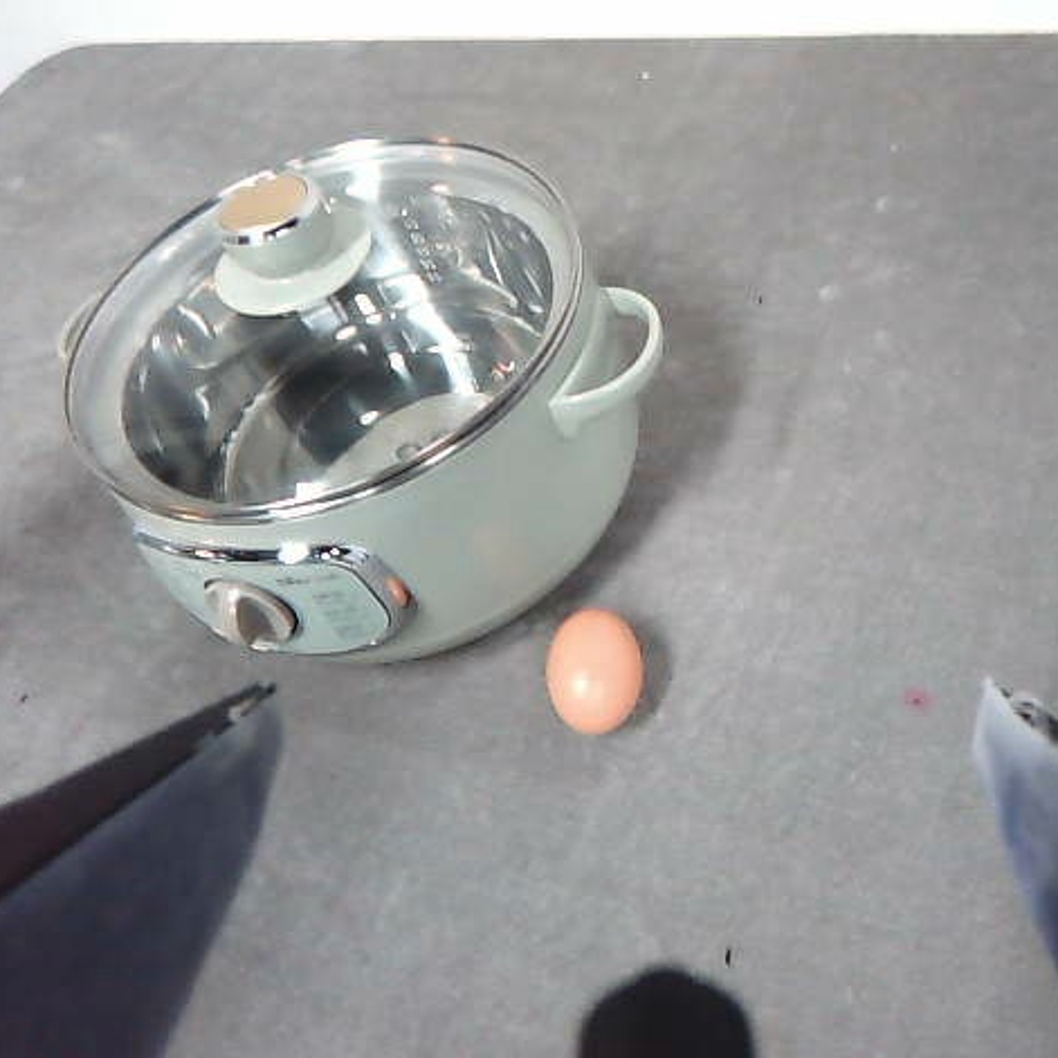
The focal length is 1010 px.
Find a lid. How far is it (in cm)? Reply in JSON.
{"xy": [227, 382], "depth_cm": 52.4}
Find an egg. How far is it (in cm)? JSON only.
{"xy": [594, 663], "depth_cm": 43.7}
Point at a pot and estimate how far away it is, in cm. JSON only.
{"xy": [353, 394], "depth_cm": 56.4}
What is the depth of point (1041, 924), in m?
0.12
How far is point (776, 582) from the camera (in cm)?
48.9
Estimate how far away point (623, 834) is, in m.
0.43
